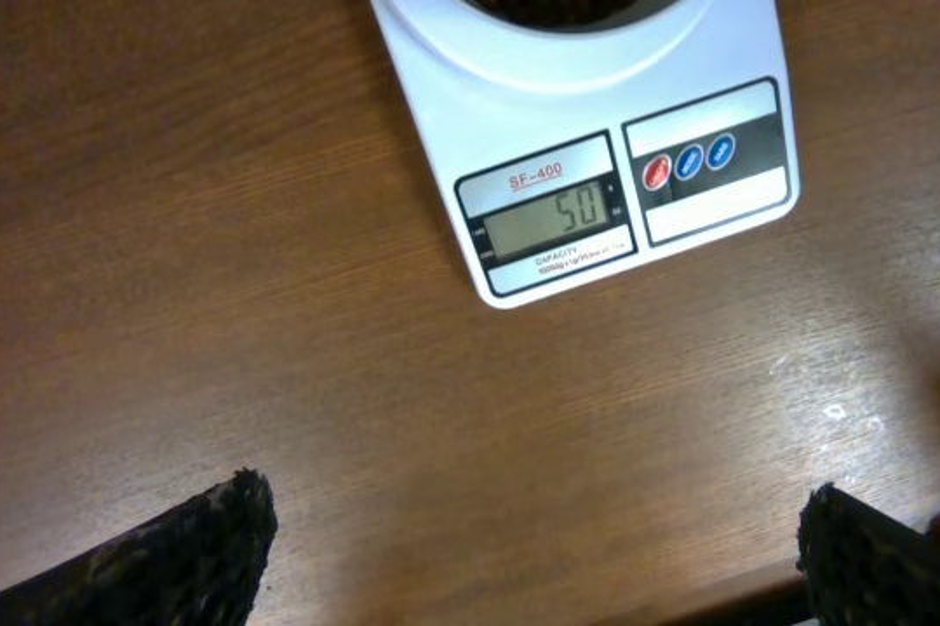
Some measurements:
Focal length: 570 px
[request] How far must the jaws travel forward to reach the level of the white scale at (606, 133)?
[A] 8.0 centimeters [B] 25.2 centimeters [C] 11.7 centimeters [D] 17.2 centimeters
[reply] [D] 17.2 centimeters
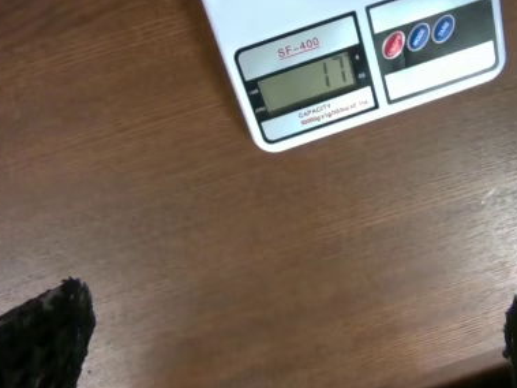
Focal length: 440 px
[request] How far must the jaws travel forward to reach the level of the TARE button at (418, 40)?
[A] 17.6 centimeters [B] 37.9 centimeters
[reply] [A] 17.6 centimeters
